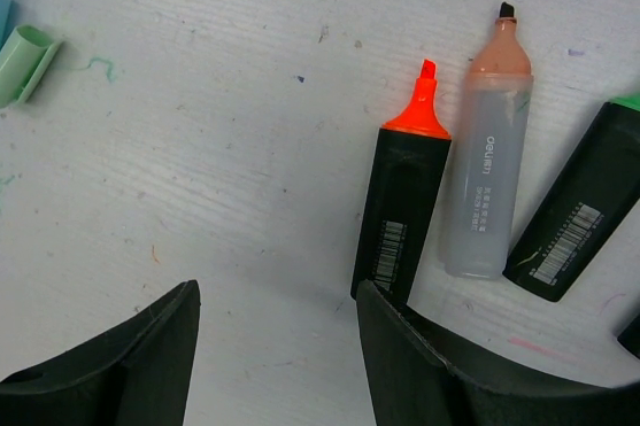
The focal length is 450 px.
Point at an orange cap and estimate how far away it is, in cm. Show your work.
Location: (418, 121)
Edge pixels: (416, 133), (429, 59)
Apparent size = √((429 - 416)² + (133 - 59)²) = 75 px
Actual size ≈ 2.8 cm
Depth = focal length · actual size / apparent size = 450 · 2.8 / 75 = 16.8 cm
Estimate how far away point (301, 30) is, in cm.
18.8
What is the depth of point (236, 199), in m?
0.208
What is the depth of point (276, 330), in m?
0.214
